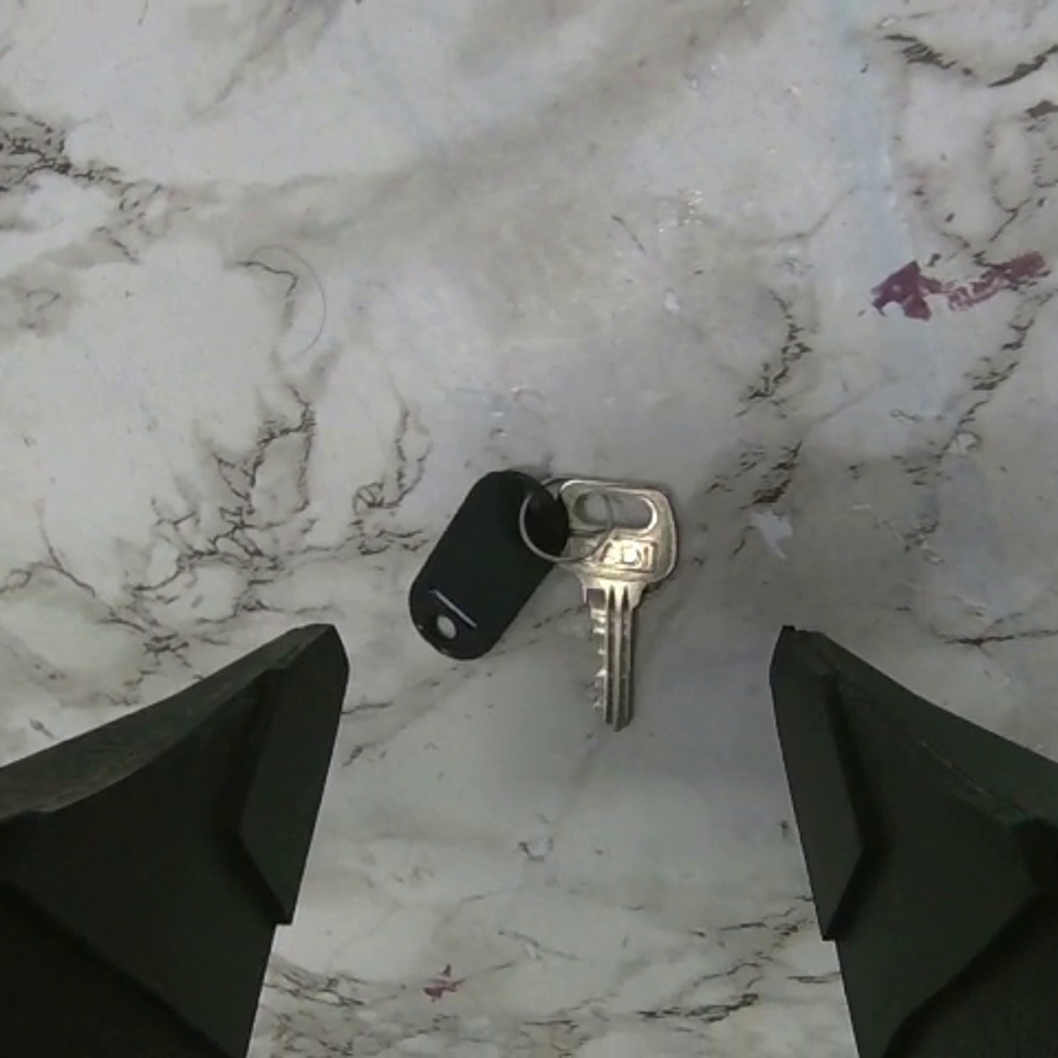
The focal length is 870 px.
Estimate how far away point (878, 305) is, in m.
0.141
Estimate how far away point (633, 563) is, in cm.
16.7
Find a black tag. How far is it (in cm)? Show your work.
Position in the image: (479, 578)
Edge pixels: (443, 535), (531, 594)
Apparent size = √((531 - 443)² + (594 - 535)²) = 106 px
Actual size ≈ 2.2 cm
Distance from the camera = focal length · actual size / apparent size = 870 · 2.2 / 106 = 18.1 cm
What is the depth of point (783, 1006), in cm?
19.0
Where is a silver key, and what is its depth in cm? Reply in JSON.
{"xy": [629, 560], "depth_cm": 16.8}
